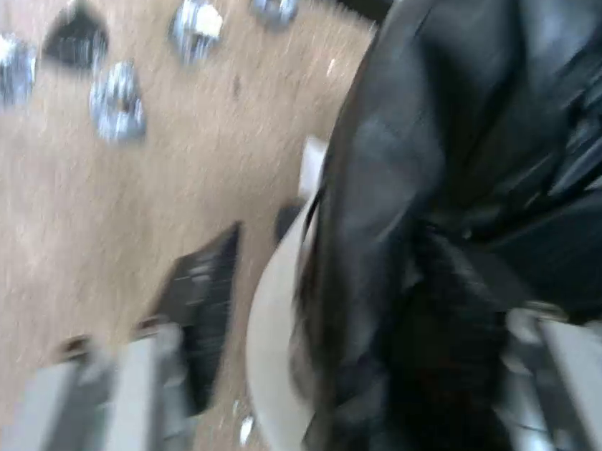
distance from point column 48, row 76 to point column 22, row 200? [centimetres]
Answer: about 9 cm
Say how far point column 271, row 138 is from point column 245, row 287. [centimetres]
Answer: about 13 cm
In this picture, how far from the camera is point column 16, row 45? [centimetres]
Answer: about 33 cm
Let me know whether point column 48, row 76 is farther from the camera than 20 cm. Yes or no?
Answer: yes
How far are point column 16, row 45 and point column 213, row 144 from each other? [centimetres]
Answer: about 19 cm
